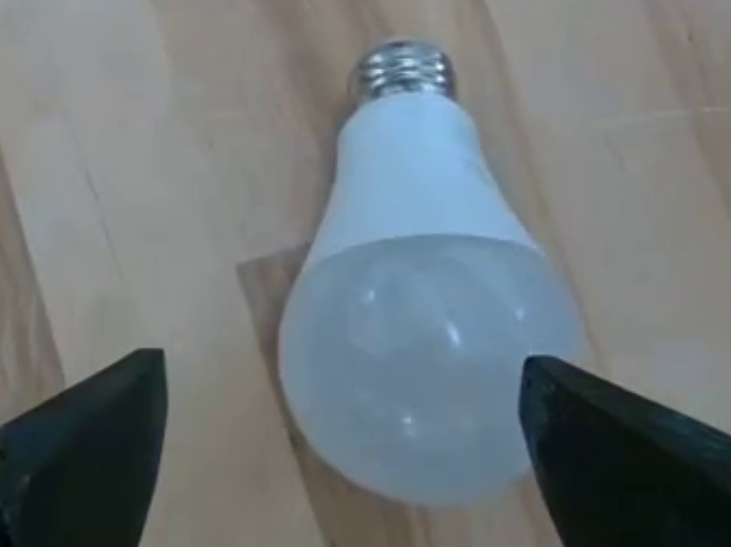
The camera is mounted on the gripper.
**After a 2.9 centimeters push forward along its pointing axis, is the end effector still shy of the lightbulb located at (x=429, y=303)?**
nope

**Is the lightbulb located at (x=429, y=303) on the gripper's right or left side? Answer in a sentence.**
Pretty sure it's right.

